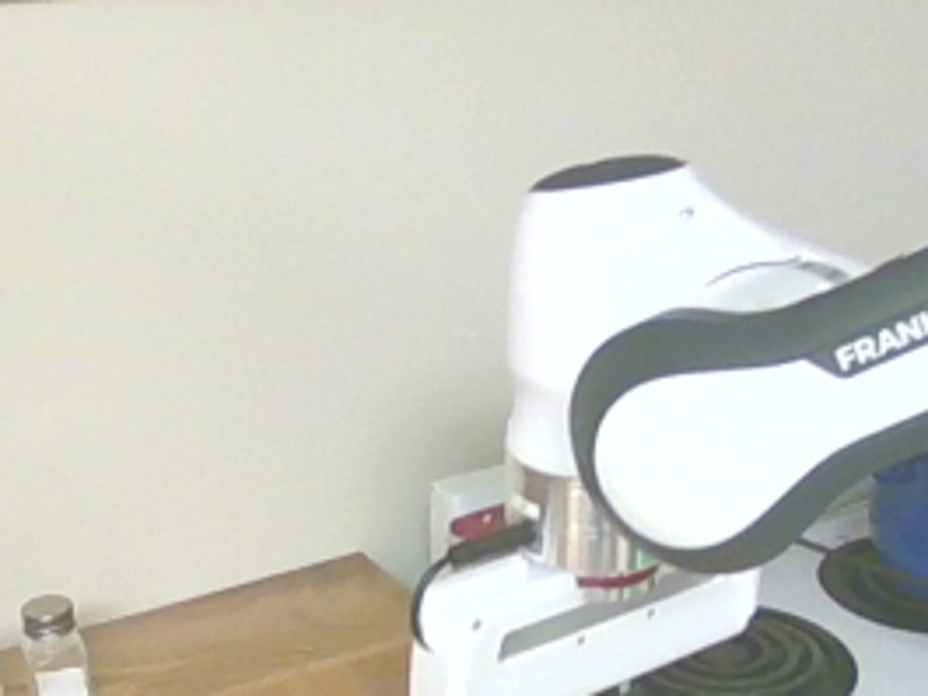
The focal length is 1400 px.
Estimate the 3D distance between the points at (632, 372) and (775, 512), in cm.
7.1
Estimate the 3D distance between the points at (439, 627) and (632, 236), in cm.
19.2
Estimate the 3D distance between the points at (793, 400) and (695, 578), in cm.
24.2
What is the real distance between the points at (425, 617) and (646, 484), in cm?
16.0
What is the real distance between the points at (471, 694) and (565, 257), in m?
0.200
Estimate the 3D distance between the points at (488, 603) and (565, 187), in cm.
18.3
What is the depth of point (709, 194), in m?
0.584
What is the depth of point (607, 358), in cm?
51.4
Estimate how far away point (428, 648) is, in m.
0.638
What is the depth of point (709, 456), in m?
0.485
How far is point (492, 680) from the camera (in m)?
0.643
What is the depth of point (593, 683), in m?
0.684
